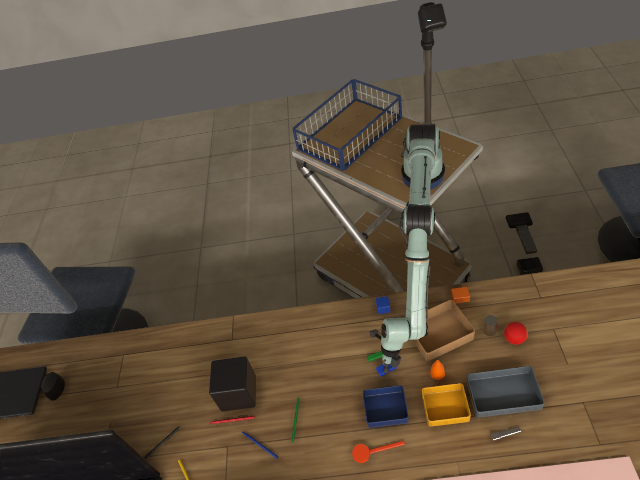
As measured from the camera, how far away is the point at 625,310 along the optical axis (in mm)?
1999

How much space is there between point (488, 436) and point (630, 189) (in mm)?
1609

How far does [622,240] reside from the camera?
2.959m

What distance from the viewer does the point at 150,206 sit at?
12.578 feet

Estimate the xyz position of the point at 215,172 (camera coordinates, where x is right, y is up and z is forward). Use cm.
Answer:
(-75.4, 48.7, 397.0)

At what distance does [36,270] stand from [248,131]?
7.659ft

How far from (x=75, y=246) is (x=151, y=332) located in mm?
1754

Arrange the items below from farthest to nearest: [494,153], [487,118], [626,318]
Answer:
[487,118] > [494,153] > [626,318]

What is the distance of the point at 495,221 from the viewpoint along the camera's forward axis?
10.798 ft

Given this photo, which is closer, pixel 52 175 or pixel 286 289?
pixel 286 289

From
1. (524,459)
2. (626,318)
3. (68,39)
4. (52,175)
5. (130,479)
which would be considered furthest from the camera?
(68,39)

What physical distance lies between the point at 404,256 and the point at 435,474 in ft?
4.811

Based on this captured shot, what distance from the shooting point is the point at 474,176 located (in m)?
3.561

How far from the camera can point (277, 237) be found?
3.467 meters

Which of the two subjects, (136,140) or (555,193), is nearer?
(555,193)

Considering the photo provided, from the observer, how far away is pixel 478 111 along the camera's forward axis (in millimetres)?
3982

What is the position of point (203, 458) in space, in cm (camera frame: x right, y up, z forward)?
(-39.6, -74.3, 187.2)

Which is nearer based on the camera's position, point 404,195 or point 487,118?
point 404,195

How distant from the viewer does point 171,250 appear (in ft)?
11.577

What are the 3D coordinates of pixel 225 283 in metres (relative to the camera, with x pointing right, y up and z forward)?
(-0.564, -0.260, 3.286)

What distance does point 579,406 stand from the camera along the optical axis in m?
1.800

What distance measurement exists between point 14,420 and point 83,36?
14.135ft

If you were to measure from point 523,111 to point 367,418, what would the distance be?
284.7 cm
